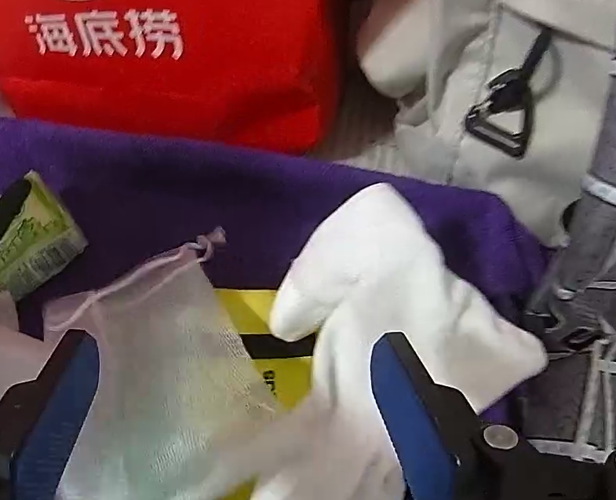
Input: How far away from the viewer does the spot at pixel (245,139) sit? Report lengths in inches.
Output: 10.2 inches.
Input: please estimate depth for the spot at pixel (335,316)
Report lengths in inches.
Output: 6.0 inches.
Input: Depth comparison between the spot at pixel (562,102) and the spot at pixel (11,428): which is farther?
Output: The spot at pixel (562,102).
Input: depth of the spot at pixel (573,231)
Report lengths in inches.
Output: 6.6 inches.
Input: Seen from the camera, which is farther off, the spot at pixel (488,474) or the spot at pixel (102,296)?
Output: The spot at pixel (102,296).
